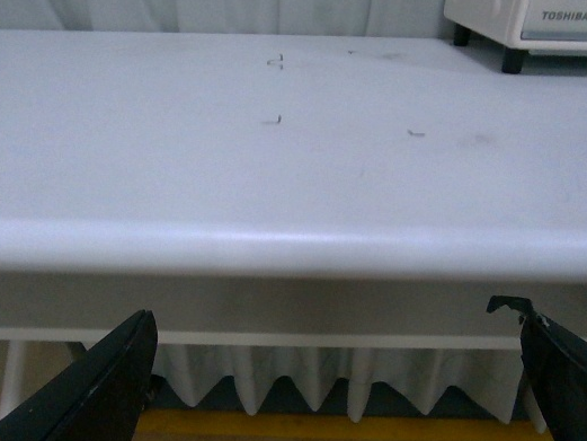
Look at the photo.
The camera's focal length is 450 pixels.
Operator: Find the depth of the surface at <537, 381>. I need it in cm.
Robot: 9.3 centimetres
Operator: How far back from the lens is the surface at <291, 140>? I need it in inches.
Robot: 13.2 inches
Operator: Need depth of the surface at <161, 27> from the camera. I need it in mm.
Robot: 596 millimetres
